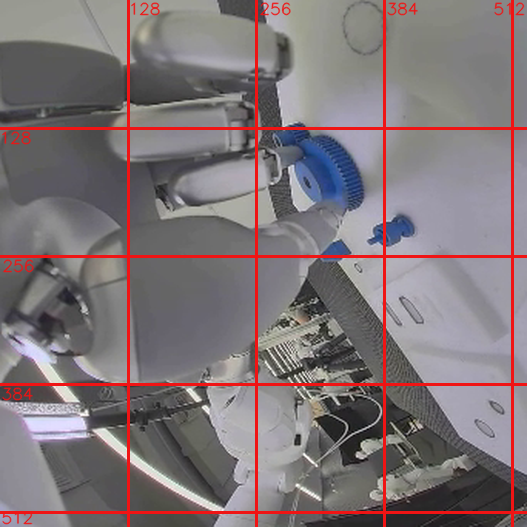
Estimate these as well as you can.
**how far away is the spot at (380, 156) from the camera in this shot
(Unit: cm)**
9.1 centimetres

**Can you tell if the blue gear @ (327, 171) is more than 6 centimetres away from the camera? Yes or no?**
yes

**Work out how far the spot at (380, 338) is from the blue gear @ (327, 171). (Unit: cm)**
27.4 centimetres

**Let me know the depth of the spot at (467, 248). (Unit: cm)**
7.5 centimetres

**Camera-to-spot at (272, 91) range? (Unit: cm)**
15.5 centimetres

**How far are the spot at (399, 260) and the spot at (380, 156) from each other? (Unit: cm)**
7.4 centimetres

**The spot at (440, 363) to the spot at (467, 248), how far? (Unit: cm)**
12.4 centimetres

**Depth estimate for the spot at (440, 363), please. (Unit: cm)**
14.5 centimetres

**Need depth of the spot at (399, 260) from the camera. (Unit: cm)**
13.3 centimetres

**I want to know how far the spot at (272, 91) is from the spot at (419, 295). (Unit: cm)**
20.6 centimetres

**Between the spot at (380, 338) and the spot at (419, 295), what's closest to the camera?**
the spot at (419, 295)

